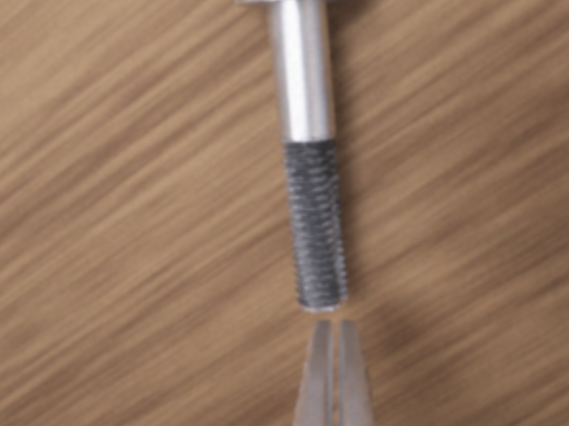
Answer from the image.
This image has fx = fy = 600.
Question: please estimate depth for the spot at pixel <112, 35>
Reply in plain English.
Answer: I'd say 0.135m.

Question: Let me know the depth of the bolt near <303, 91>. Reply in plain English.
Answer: Maybe 0.117m.

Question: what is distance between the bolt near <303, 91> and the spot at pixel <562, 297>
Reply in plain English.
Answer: approx 0.081m

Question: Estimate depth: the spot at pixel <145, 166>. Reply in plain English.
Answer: Estimated at 0.142m.

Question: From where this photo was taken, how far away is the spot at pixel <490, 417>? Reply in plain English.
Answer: The camera is 0.151m from the spot at pixel <490, 417>.

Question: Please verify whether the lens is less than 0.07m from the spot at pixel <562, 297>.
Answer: no

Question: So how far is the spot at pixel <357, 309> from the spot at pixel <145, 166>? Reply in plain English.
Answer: They're about 0.061m apart.

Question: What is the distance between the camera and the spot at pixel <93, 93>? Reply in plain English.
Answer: Estimated at 0.138m.

